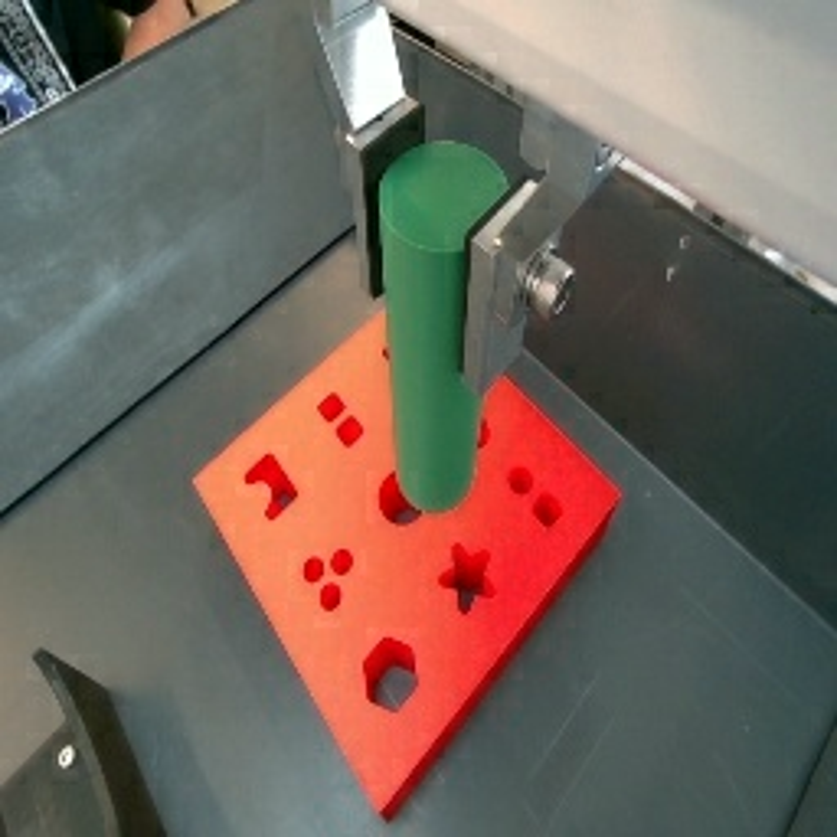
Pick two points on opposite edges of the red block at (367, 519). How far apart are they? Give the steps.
True size: about 23.0 cm
Edges: (265, 417), (505, 657)
Size in pixels = sqrt((505 - 265)^2 + (657 - 417)^2) = 339 px
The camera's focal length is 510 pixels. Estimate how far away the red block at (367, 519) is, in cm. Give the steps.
Distance from the camera = focal length * true size / size in pixels = 510 * 23.0 / 339 = 34.6 cm
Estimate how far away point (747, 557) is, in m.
0.39
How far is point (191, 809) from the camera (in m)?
0.34
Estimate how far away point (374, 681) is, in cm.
34.9
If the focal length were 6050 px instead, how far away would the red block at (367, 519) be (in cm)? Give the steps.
Distance from the camera = focal length * true size / size in pixels = 6050 * 23.0 / 339 = 410.5 cm
